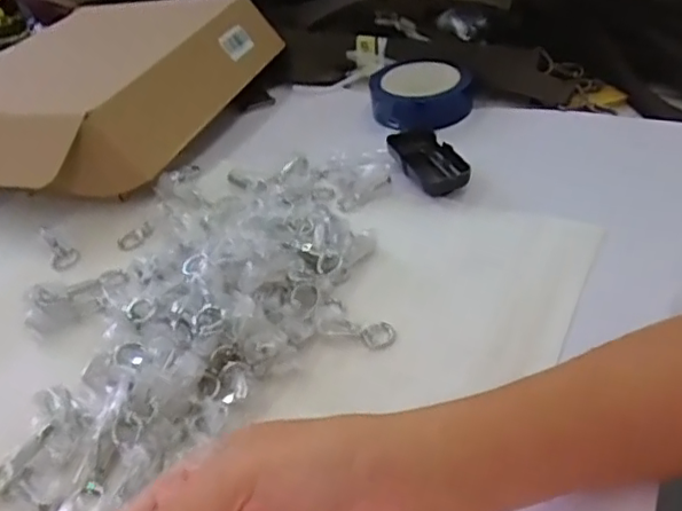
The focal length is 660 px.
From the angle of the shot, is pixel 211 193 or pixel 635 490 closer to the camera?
pixel 635 490

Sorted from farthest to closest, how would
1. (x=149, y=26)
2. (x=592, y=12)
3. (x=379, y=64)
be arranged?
(x=149, y=26) > (x=379, y=64) > (x=592, y=12)

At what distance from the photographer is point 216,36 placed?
79.4cm

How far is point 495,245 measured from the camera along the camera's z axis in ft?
1.893

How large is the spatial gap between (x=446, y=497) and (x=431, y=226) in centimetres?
33.3

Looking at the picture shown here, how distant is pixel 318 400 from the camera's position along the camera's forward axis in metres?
0.469

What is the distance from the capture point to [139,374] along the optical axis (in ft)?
1.431

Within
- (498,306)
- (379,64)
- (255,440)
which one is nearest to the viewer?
(255,440)

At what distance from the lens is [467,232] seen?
59.2 cm

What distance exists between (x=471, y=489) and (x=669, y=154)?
527mm

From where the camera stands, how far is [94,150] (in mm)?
648

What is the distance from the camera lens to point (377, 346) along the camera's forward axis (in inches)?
19.30

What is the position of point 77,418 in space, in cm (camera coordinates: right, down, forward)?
(-17.4, 10.9, 46.7)

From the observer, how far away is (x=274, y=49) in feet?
2.838

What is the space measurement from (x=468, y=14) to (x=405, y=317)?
461 mm

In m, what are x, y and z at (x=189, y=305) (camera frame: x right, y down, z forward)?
(-0.109, 0.036, 0.500)

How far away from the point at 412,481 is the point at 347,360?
194 mm

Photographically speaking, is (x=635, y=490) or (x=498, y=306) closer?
(x=635, y=490)

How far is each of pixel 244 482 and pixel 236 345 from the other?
19.4 centimetres

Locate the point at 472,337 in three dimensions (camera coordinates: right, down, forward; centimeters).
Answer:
(10.5, 6.5, 52.0)

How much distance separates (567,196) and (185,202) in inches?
16.88

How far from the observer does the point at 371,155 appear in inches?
28.67

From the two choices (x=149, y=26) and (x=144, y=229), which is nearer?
(x=144, y=229)
